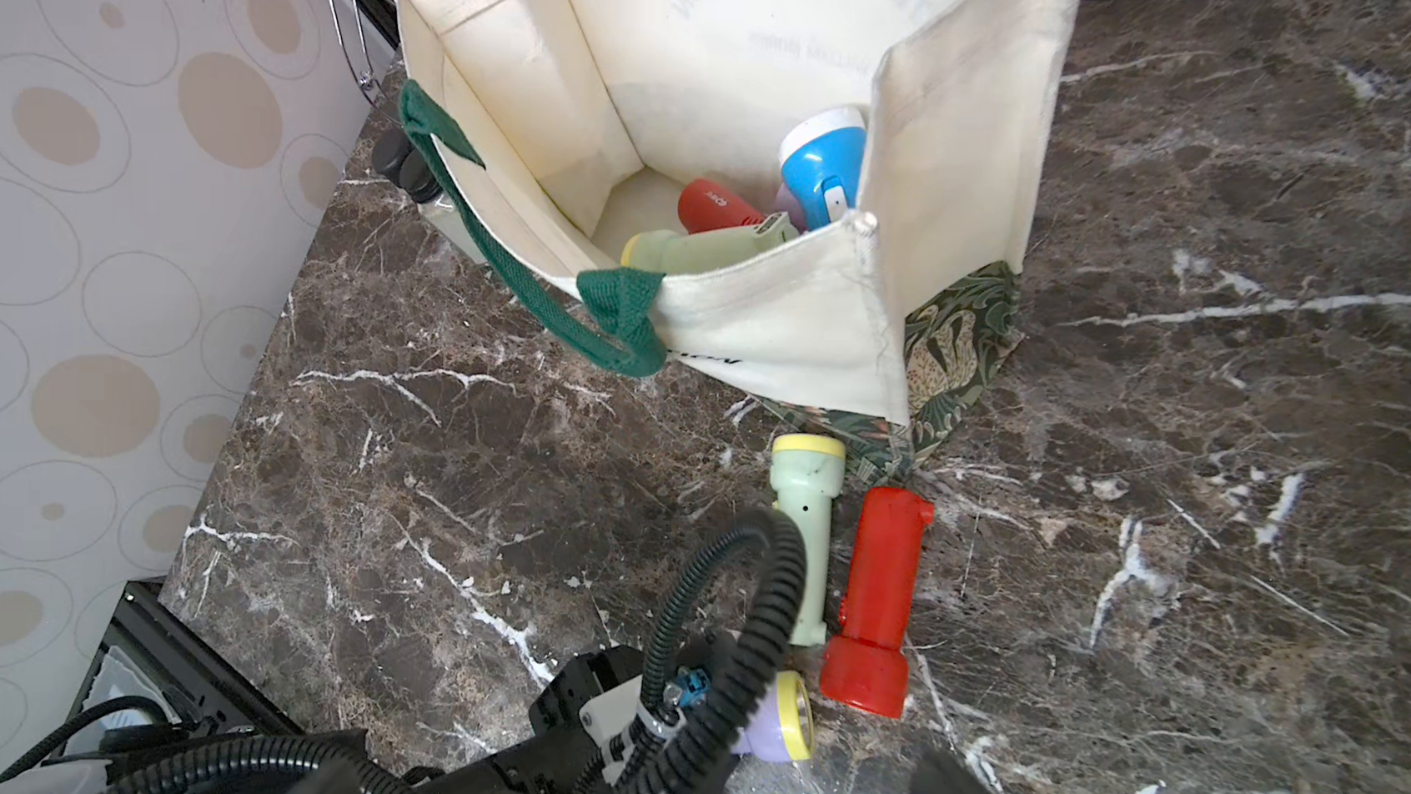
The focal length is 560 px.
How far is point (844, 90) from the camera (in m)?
0.324
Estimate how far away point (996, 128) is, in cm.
21.5
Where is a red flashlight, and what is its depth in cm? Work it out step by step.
Position in the image: (867, 669)
Opposite edges: (858, 707), (907, 490)
Span in the image = √((907 - 858)² + (707 - 490)²) = 222 px
True span ≈ 11.8 cm
Distance = focal length · true span / span in the image = 560 · 11.8 / 222 = 29.8 cm
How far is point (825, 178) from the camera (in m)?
0.307
